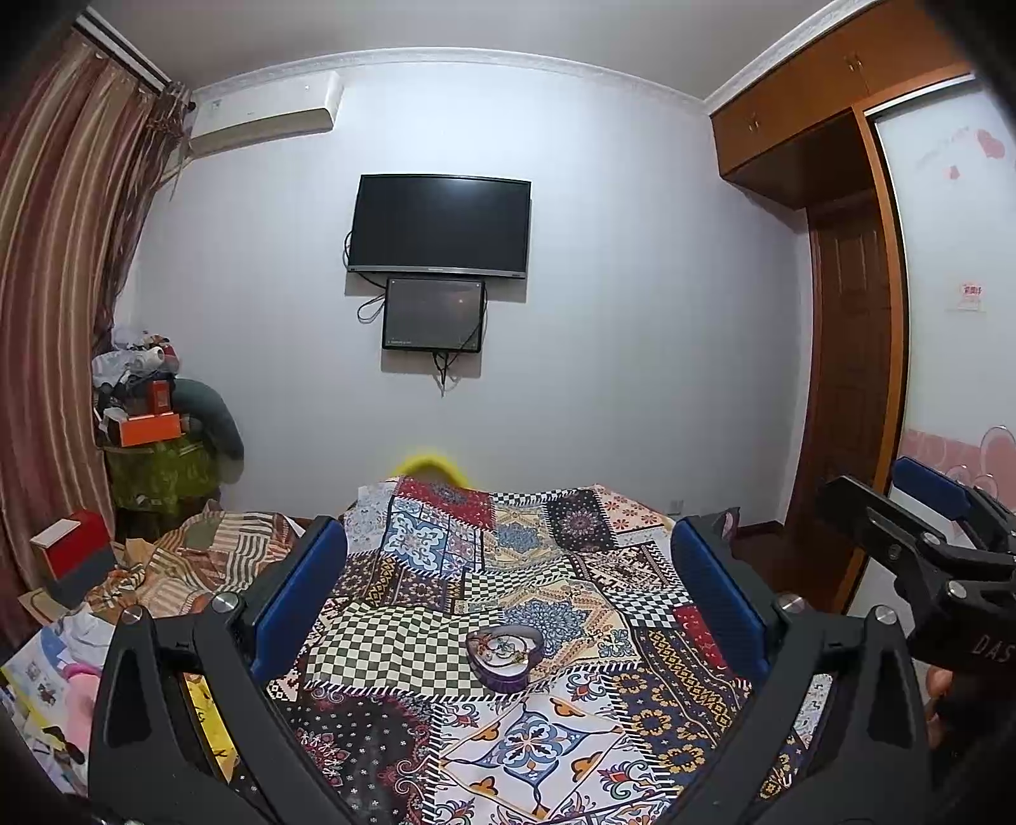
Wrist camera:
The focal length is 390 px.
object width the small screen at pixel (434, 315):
0.4 meters
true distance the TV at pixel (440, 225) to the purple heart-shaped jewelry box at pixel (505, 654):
1.5 meters
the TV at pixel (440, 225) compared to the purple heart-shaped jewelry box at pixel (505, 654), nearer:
the purple heart-shaped jewelry box
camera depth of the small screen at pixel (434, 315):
1.5 meters
